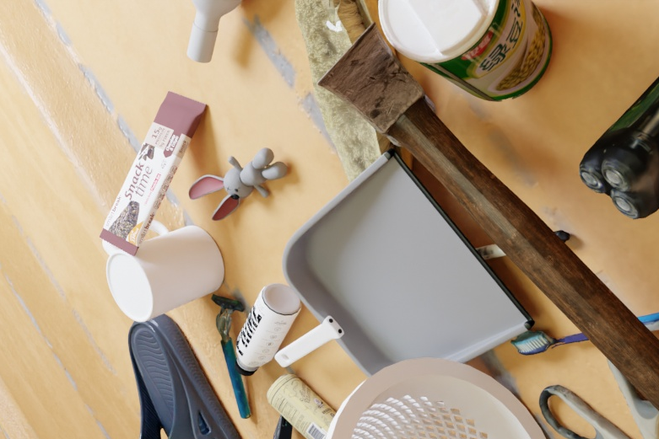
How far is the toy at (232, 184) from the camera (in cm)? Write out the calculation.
Edges: (189, 198), (273, 155)
Real span ~ 8.6 cm
Span in pixels = sqrt((273 - 189)**2 + (198 - 155)**2) = 94 px
Focal length ~ 770 px
Distance from the camera = focal length * real span / span in pixels = 770 * 8.6 / 94 = 70.4 cm
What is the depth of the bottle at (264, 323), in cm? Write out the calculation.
Edges: (288, 285), (242, 373)
Real span ~ 9.7 cm
Span in pixels = sqrt((288 - 242)**2 + (373 - 285)**2) = 99 px
Distance from the camera = focal length * real span / span in pixels = 770 * 9.7 / 99 = 75.4 cm
